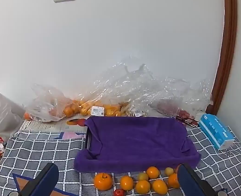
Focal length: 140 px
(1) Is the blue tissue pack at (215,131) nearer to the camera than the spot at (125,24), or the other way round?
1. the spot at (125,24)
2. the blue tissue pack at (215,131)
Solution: 2
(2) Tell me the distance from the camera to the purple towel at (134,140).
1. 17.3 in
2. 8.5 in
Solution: 1
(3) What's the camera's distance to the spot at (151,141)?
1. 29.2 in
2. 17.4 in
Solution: 2
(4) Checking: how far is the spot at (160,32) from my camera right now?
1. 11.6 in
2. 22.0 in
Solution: 2
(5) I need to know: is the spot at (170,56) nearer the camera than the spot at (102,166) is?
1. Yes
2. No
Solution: 2
